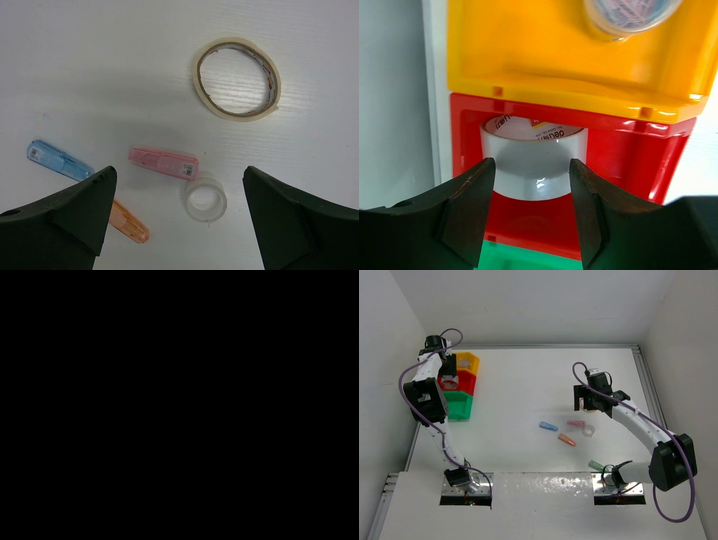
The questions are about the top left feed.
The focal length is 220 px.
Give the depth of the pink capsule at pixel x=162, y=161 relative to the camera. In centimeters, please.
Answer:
I'd estimate 25.5 cm.
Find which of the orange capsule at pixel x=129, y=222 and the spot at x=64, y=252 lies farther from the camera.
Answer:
The orange capsule at pixel x=129, y=222.
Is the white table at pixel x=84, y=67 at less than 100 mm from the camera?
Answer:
no
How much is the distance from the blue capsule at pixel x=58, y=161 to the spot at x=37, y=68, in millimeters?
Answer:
Best guess: 112 mm.
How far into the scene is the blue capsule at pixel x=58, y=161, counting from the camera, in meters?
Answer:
Maybe 0.262 m.
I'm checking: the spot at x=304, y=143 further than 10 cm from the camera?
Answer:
yes
